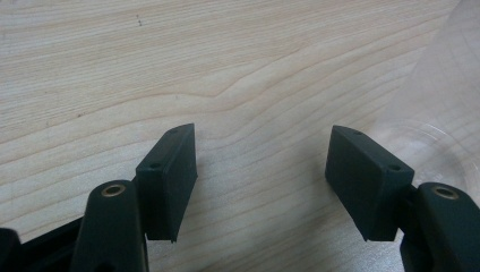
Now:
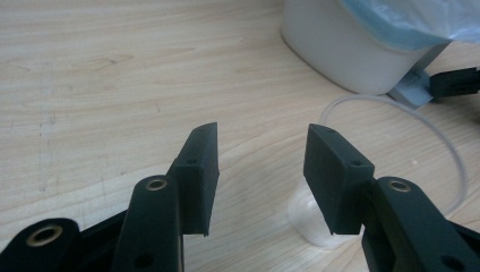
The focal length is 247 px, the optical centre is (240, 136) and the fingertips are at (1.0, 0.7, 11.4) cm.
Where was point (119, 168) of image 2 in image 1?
[75, 107]
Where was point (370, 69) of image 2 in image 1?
out of view
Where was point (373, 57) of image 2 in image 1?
out of view
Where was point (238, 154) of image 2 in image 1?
[263, 80]
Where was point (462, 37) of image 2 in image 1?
out of view
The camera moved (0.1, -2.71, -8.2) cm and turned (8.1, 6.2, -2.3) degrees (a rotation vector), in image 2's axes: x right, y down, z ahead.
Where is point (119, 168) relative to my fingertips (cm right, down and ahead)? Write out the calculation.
Same point in image 1: (75, 107)
Lens distortion: small
With the camera's turn undone = (75, 107) rotated by (-8.1, -6.2, 2.3) degrees = (36, 133)
Shift in x = 36 − 119 = -83 px
Pixels from centre = 36 − 240 = -204 px
Depth = (focal length × move right − pixels from centre × move ahead) / shift = (247 × 0.1 − (-204) × (-8.2)) / (-83) = (24.7 − 1672.8) / (-83) = -1648.1 / (-83) = 19.9 cm
Right of the camera = (x − centre x) × depth / focal length = (119 − 240) × 19.9 / 247 = -9.7 cm
Down from the camera = (y − centre y) × depth / focal length = (168 − 136) × 19.9 / 247 = 2.6 cm
From the fingertips = (right, down, depth) − fingertips = (-9.7, 2.6, 19.9) − (1.0, 0.7, 11.4) = (-10.7, 1.9, 8.5) cm
Between the fingers? no
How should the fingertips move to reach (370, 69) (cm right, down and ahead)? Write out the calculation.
Same point in image 1: out of view, so can't triangulate
Depth ≈ 25.7 cm
Right of the camera ≈ 13.7 cm
Down from the camera ≈ -7.0 cm
From the fingertips = (right, down, depth) − fingertips = (13.7, -7.0, 25.7) − (1.0, 0.7, 11.4) = (12.7, -7.7, 14.3) cm
Between the fingers? no
